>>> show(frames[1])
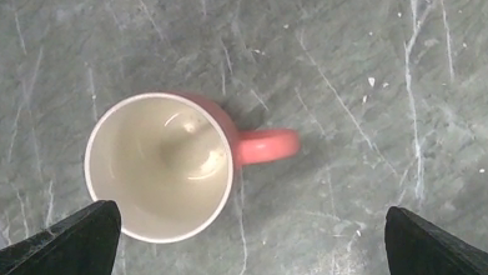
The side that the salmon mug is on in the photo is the left.
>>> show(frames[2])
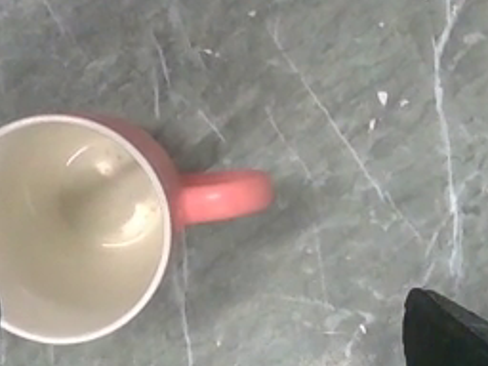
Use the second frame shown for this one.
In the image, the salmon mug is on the left.
